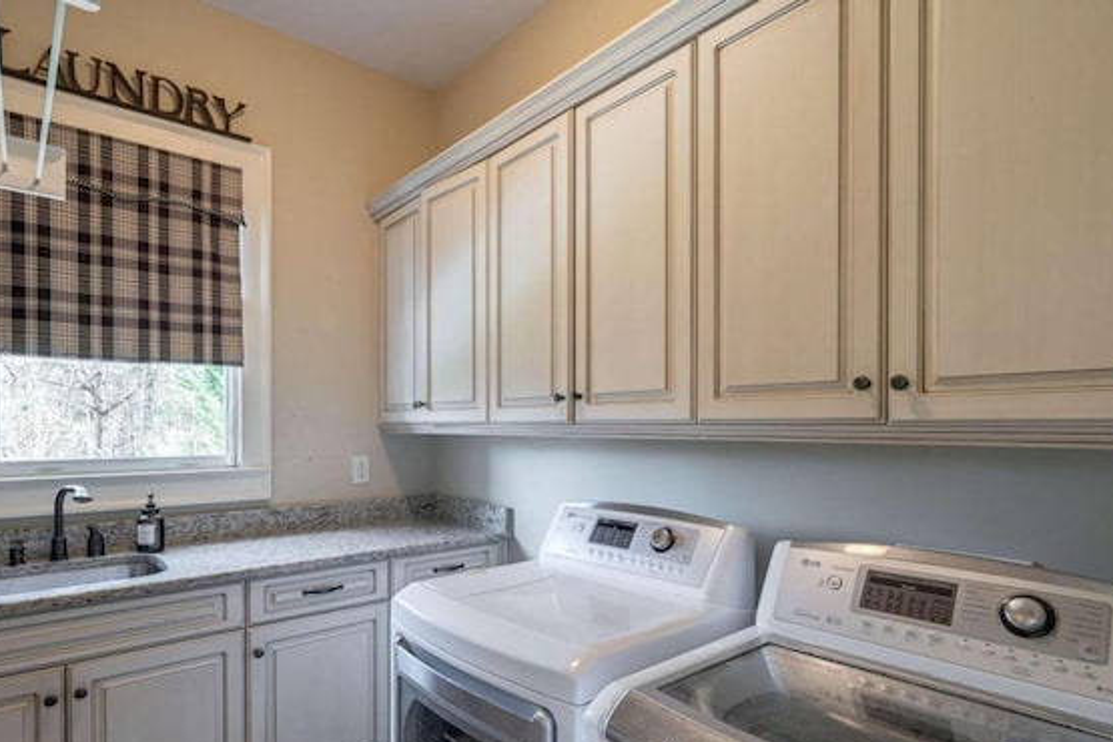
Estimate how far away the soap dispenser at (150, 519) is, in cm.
206.1
